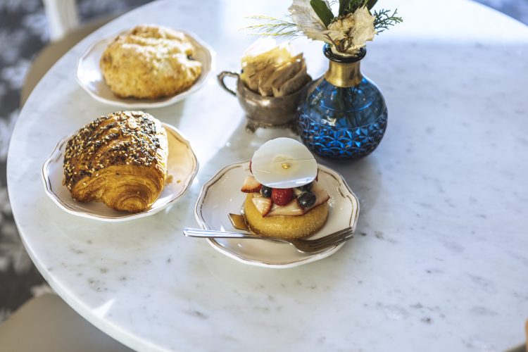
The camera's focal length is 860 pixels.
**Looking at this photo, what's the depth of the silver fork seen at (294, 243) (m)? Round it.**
I'd say 0.83 m.

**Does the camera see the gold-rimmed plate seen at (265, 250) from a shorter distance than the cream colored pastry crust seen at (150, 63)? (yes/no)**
yes

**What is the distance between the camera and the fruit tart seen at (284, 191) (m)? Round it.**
Close to 0.84 m.

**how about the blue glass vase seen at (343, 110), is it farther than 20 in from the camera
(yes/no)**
yes

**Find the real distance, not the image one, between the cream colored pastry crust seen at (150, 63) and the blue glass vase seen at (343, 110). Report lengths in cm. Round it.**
Best guess: 25 cm.

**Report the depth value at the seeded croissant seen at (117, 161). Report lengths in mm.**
The depth is 872 mm.

